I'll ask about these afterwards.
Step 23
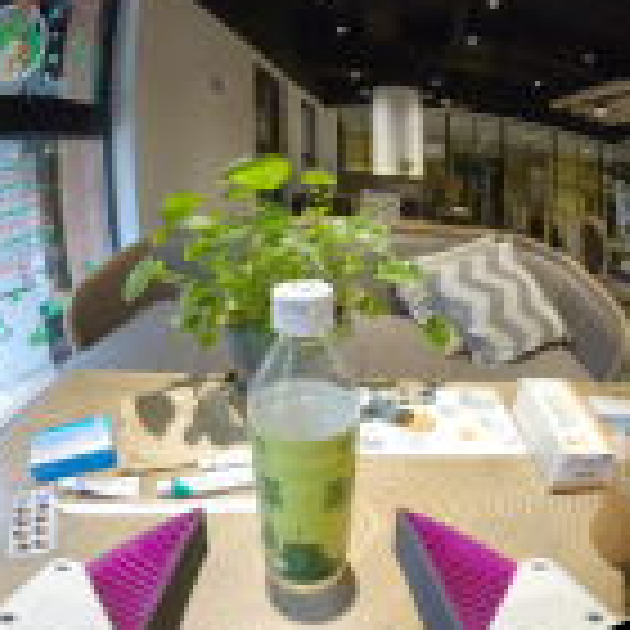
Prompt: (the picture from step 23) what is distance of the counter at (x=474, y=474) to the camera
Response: 35.5 centimeters

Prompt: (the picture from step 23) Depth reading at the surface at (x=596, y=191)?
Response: 507.2 centimeters

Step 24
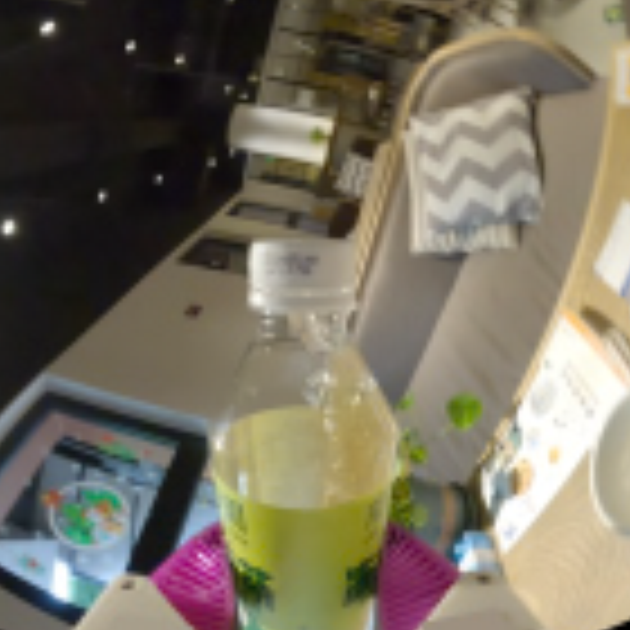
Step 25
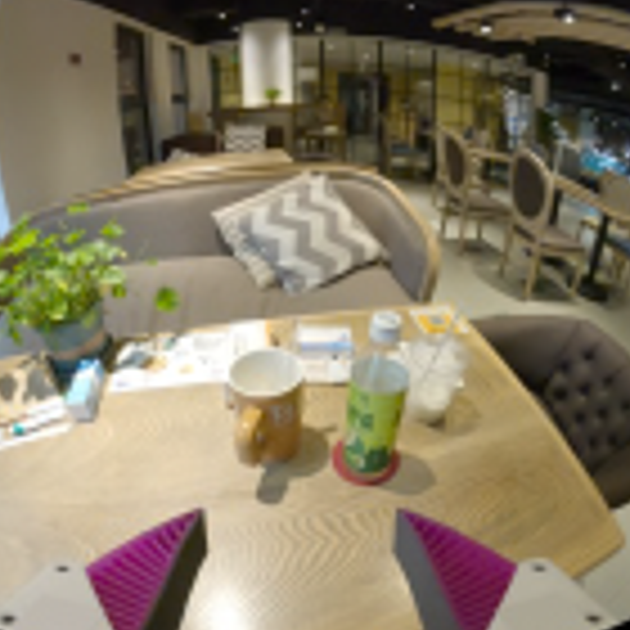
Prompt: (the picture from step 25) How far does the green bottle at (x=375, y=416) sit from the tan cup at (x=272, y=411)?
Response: 11.4 centimeters

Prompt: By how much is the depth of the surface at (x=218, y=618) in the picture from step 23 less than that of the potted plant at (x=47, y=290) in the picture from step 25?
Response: 33.1 centimeters

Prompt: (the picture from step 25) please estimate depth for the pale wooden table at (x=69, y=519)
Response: 37.6 centimeters

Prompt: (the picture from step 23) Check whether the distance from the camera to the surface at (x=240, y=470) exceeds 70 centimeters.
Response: no

